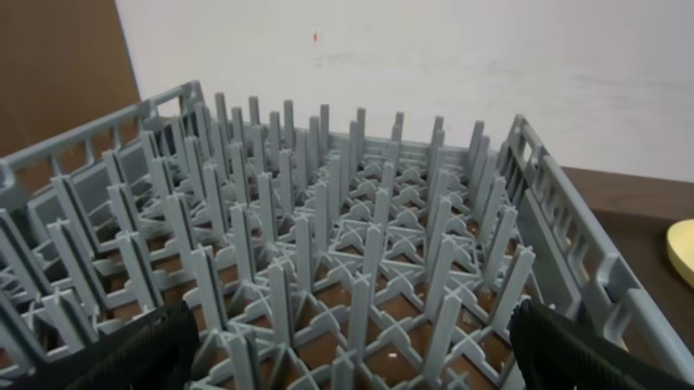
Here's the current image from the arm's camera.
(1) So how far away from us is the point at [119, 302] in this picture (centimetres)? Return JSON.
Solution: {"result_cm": 28.2}
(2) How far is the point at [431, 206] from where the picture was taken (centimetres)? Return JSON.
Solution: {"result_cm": 40.7}
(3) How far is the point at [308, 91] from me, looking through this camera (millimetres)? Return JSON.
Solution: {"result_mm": 600}
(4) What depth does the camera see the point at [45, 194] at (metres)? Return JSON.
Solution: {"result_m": 0.327}
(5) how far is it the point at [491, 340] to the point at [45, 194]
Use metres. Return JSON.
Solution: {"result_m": 0.416}
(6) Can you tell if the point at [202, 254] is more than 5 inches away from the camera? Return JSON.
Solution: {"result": true}
